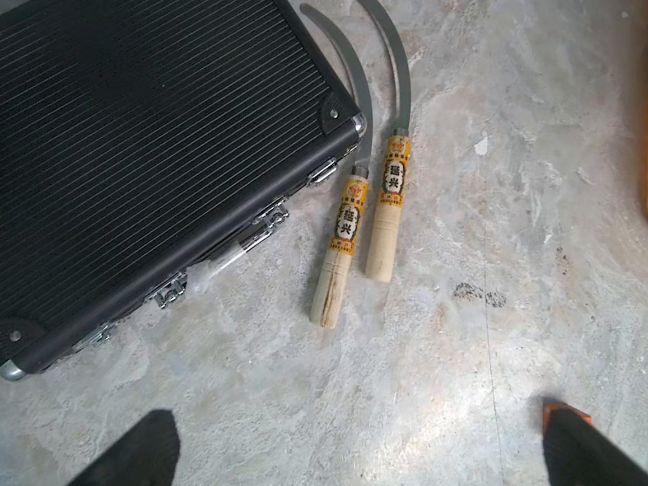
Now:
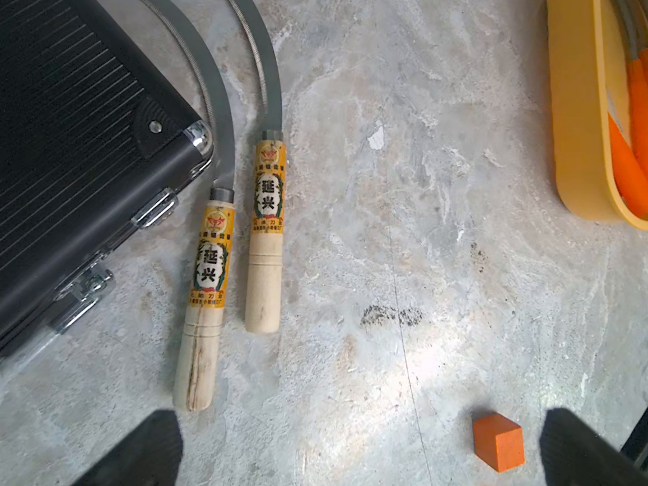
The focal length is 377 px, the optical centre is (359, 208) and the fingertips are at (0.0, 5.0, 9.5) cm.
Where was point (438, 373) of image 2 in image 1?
[515, 354]
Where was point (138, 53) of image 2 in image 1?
[326, 63]
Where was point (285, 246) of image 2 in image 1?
[400, 220]
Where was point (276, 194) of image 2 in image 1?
[400, 176]
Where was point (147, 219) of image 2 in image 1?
[318, 177]
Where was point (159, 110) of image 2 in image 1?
[338, 102]
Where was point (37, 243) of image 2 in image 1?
[255, 180]
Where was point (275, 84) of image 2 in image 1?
[407, 94]
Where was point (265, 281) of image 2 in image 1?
[385, 242]
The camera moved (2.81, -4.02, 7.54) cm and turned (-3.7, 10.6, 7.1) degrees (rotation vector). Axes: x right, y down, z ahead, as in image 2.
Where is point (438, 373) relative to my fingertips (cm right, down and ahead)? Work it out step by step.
Match in image 1: (515, 354)
Lens distortion: small
Without the rotation = (515, 354) rotated by (3.7, -10.6, -7.1) degrees = (450, 305)
Shift in y = 305 - 373 = -68 px
Pixels from centre = 305 - 208 = 97 px
Depth = (focal length × move down - pixels from centre × move ahead) / shift = (377 × (-4.02) - 97 × 7.54) / (-68) = (-1515.54 - 731.38) / (-68) = -2246.92 / (-68) = 33.0 cm
Right of the camera ≈ 6.9 cm
Down from the camera ≈ 13.5 cm
From the fingertips = (right, down, depth) - fingertips = (6.9, 13.5, 33.0) - (0.0, 5.0, 9.5) = (6.9, 8.5, 23.5) cm
Would the fingertips close on that exact spot? no
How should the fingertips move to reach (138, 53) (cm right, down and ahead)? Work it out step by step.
Match in image 1: (326, 63)
Lens distortion: small
Without the rotation = (326, 63) rotated by (3.7, -10.6, -7.1) degrees = (231, 38)
Shift in x = 231 - 138 = 93 px
Pixels from centre = 231 - 359 = -128 px
Depth = (focal length × move right - pixels from centre × move ahead) / shift = (377 × 2.81 - (-128) × 7.54) / 93 = (1059.37 - (-965.12)) / 93 = 2024.49 / 93 = 21.8 cm
Right of the camera ≈ -12.8 cm
Down from the camera ≈ -8.4 cm
From the fingertips = (right, down, depth) - fingertips = (-12.8, -8.4, 21.8) - (0.0, 5.0, 9.5) = (-12.8, -13.4, 12.3) cm
Would the fingertips close on that exact spot? no
